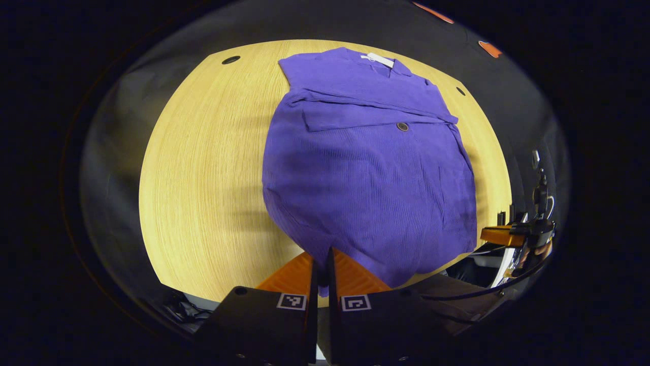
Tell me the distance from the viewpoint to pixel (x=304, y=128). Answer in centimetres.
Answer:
About 25 cm.
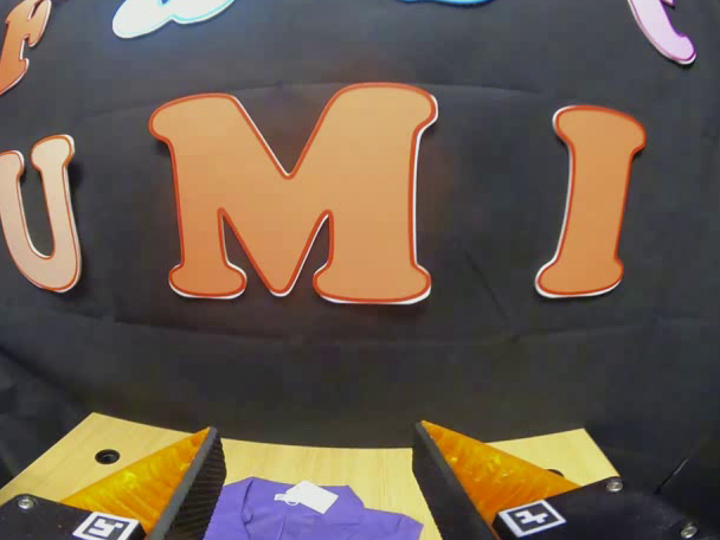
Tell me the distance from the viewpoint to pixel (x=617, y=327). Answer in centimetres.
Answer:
About 53 cm.
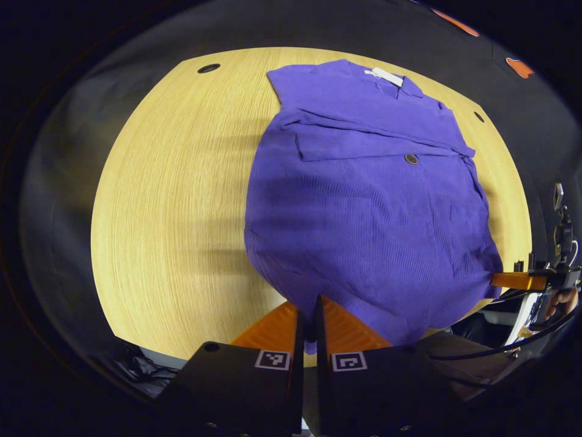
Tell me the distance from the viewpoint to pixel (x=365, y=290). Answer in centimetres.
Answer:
About 21 cm.
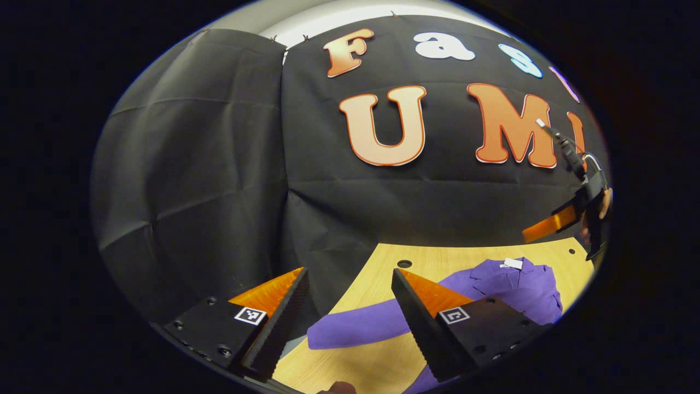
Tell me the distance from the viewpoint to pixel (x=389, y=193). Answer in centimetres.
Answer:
About 22 cm.
